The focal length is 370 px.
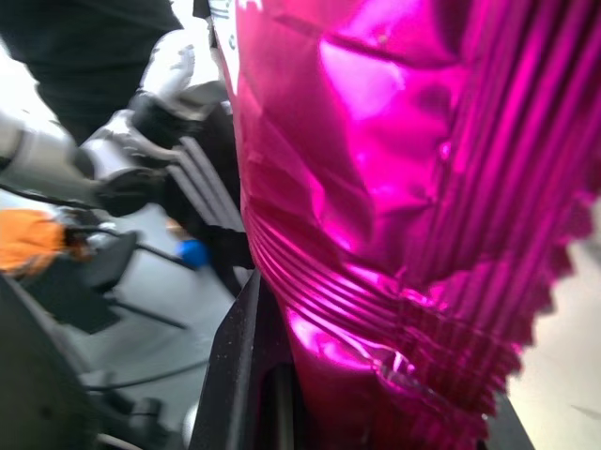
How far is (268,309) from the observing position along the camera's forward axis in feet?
0.219

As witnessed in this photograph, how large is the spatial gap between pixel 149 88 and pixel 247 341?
30.6cm

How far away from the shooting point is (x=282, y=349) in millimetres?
63

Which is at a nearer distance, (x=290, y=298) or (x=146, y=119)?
(x=290, y=298)

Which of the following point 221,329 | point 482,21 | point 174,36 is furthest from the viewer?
point 174,36

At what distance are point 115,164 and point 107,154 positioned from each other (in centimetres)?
1.2

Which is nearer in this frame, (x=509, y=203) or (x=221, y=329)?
(x=509, y=203)

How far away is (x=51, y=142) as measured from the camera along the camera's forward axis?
33.6 cm

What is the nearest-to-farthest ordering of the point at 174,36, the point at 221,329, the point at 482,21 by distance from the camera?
the point at 482,21, the point at 221,329, the point at 174,36

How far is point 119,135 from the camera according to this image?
0.328 meters

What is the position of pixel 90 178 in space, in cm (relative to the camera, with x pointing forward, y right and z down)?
(34.8, -19.7, -4.4)

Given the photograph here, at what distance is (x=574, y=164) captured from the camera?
4.1 cm

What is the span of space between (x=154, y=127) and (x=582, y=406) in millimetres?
360

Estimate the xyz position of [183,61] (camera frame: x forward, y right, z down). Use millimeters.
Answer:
(293, -91, -131)

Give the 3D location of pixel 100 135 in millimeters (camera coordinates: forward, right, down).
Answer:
(341, -185, -83)

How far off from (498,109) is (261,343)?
0.049 m

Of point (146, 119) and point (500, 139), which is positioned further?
point (146, 119)

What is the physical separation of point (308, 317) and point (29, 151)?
0.365m

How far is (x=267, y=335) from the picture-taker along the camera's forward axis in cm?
6.3

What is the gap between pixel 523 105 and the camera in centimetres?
4.4

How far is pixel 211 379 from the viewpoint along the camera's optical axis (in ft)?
0.201

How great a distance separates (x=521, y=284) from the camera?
0.051 metres
